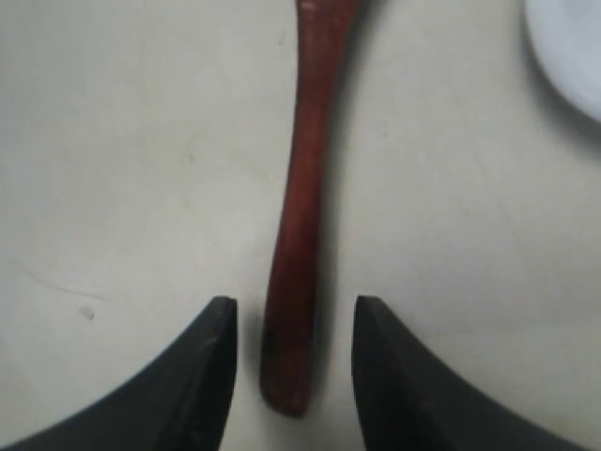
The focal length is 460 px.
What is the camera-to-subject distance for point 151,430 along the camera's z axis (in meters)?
0.063

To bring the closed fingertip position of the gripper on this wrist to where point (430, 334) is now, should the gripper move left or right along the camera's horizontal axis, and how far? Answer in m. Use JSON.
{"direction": "right", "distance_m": 0.036}

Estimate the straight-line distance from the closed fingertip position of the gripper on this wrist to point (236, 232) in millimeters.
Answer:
31

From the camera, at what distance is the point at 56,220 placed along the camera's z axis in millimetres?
140

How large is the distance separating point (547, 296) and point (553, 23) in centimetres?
6.3

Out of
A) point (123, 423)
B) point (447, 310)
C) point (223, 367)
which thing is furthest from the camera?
point (447, 310)

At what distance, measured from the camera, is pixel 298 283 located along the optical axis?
121 mm

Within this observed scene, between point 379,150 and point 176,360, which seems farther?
point 379,150

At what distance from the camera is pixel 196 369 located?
81 mm

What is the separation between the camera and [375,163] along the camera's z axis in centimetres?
11.4

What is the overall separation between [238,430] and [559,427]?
0.307 feet

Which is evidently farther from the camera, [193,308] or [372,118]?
[193,308]

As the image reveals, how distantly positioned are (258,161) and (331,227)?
1.02 inches

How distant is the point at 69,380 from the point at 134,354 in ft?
0.097

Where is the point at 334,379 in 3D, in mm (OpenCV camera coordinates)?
(10, 51, 136)

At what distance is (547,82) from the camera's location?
3.96 inches

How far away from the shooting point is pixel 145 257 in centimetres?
13.7

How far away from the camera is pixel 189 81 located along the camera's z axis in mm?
118

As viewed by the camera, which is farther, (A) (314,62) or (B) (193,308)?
(B) (193,308)

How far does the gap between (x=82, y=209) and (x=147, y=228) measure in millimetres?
21

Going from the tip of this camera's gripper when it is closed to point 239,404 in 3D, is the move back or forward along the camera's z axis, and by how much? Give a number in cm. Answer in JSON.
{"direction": "forward", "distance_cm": 2.6}

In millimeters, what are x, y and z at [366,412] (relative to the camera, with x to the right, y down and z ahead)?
(15, 45, 103)

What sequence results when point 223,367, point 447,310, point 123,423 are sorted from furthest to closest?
point 447,310
point 223,367
point 123,423

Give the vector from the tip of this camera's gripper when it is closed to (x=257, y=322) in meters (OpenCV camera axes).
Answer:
(-0.012, 0.002, 0.016)

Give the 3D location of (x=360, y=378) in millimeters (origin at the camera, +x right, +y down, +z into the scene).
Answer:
(14, 40, 109)

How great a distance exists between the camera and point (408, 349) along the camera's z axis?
0.090 m

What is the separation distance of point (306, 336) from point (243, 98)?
0.215ft
